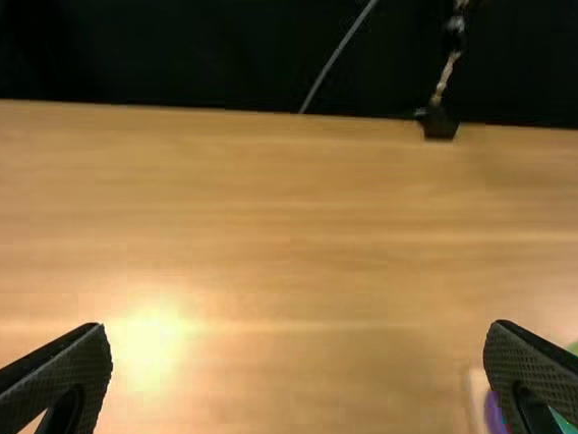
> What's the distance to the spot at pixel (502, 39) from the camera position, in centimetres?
Around 72.3 centimetres.
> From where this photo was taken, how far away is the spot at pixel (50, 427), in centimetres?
6.5 centimetres, roughly.
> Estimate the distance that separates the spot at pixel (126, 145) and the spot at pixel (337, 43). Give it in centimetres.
Around 42.7 centimetres, point to point.
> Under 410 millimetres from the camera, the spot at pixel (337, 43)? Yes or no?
no
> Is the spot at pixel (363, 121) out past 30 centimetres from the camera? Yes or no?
yes
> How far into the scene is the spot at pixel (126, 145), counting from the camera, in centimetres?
The camera is 53.1 centimetres from the spot at pixel (126, 145).
